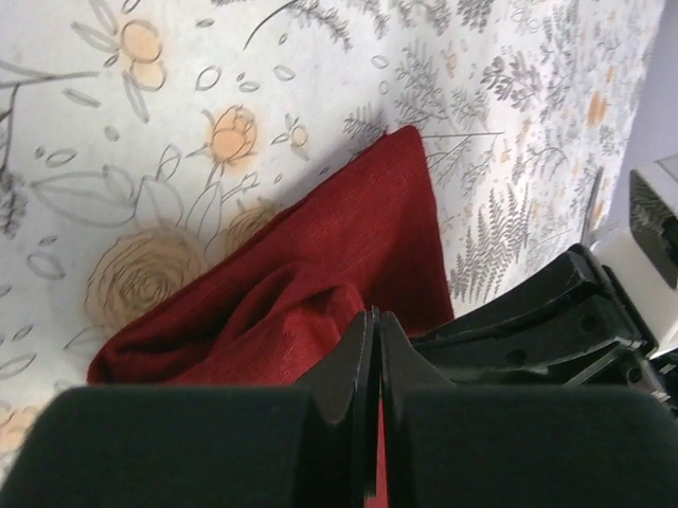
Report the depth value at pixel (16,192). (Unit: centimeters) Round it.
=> Pixel (16,192) sits about 12 cm away.
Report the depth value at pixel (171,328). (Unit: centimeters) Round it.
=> Pixel (171,328) sits about 15 cm away.
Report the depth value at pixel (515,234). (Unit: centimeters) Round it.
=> Pixel (515,234) sits about 38 cm away.
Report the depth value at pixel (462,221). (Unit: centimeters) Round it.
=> Pixel (462,221) sits about 30 cm away.
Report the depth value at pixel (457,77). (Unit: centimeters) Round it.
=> Pixel (457,77) sits about 25 cm away.
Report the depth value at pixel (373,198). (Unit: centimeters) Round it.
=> Pixel (373,198) sits about 20 cm away.
